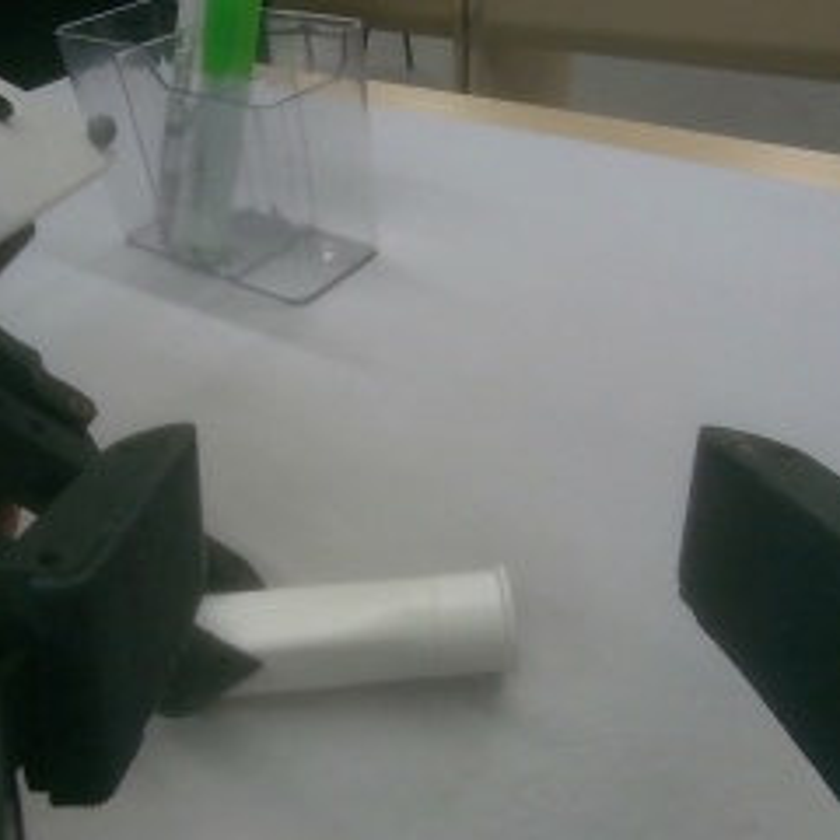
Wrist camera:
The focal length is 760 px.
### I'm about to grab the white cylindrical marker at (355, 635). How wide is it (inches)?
0.9 inches

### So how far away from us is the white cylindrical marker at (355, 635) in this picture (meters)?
0.184 meters

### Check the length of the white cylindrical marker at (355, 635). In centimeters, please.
6.8 centimeters

